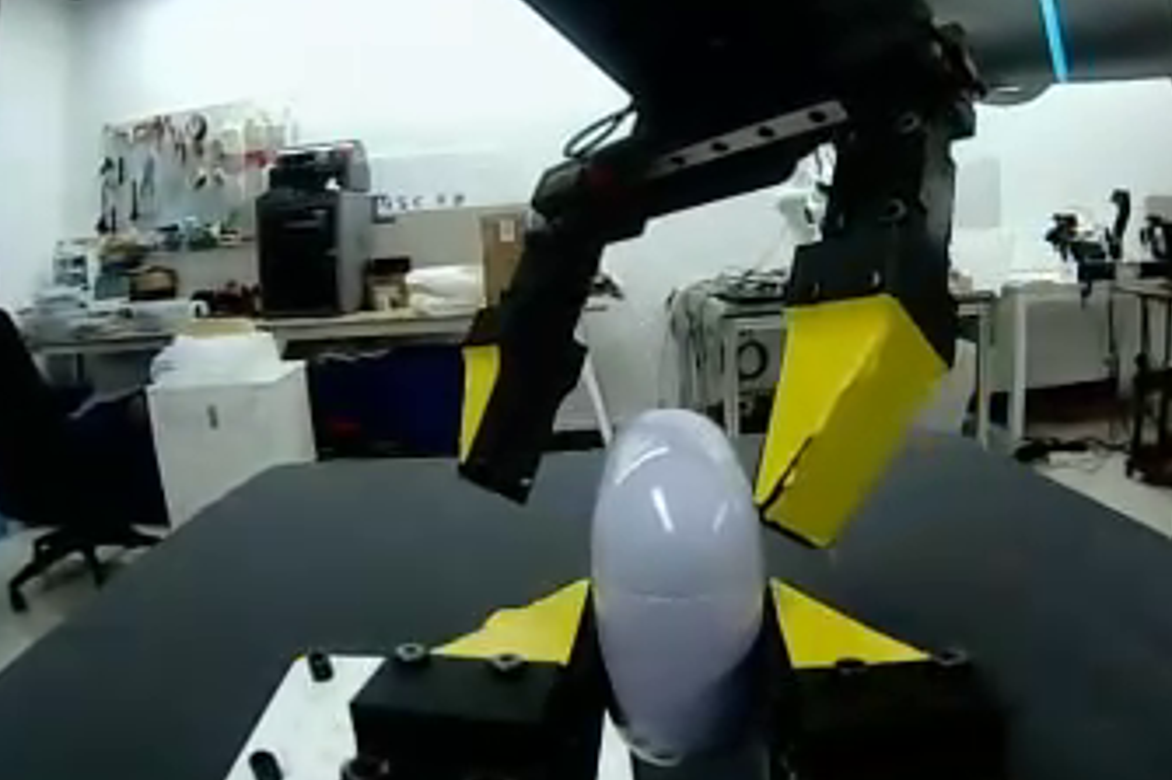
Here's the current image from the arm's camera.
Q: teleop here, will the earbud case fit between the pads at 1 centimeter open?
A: no
